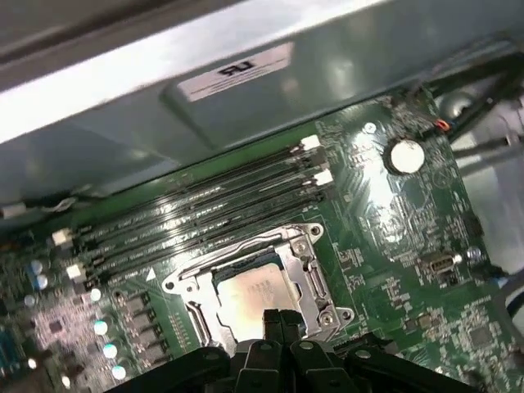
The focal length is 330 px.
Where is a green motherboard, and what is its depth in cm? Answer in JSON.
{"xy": [401, 253], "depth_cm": 19.9}
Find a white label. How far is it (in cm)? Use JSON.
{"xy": [248, 69], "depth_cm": 8.5}
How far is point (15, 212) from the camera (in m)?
0.15
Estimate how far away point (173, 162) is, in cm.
17.8
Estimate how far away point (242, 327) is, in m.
0.19
